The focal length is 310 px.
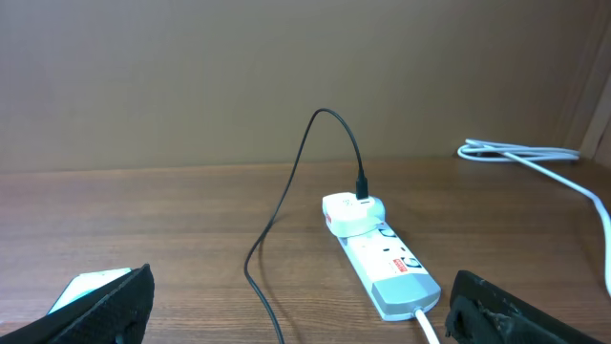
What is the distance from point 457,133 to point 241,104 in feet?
1.44

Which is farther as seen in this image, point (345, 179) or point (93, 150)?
point (93, 150)

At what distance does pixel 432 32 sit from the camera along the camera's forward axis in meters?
0.54

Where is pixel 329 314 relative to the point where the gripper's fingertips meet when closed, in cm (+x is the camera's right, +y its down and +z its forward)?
(2.7, 10.5, 20.6)

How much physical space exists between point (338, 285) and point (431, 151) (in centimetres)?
41.7

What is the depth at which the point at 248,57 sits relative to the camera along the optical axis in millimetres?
563

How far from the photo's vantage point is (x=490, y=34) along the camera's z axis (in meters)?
0.55

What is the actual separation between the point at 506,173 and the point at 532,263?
9.72 inches

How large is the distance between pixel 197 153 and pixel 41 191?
0.29 meters

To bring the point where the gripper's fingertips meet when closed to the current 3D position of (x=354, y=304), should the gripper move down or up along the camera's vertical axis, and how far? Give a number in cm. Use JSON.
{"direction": "down", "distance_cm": 10.0}

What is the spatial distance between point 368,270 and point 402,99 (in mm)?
386

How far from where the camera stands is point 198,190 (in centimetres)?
55.0

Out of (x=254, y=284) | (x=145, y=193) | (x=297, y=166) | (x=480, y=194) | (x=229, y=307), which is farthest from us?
(x=297, y=166)

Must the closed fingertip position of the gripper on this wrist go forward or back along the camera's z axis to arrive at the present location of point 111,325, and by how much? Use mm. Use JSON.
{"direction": "back", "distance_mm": 19}

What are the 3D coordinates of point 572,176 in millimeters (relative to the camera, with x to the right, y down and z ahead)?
(468, 9, 531)

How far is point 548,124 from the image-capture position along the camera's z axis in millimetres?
617

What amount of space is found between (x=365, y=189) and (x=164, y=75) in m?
0.44

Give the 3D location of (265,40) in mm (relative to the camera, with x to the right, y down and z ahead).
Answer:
(-65, -233, 550)

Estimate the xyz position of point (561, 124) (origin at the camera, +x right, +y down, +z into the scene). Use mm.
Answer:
(523, -94, 617)

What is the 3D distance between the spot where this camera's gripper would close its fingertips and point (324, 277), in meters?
0.27

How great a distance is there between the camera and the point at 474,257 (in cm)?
36.4

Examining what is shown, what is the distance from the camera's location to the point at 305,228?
433mm

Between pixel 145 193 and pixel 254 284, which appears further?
pixel 145 193

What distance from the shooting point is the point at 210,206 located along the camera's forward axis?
49.7cm

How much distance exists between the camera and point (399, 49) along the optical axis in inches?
21.91

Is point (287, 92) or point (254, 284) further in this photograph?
point (287, 92)

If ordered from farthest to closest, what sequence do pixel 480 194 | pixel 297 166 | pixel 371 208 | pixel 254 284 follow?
pixel 297 166
pixel 480 194
pixel 371 208
pixel 254 284
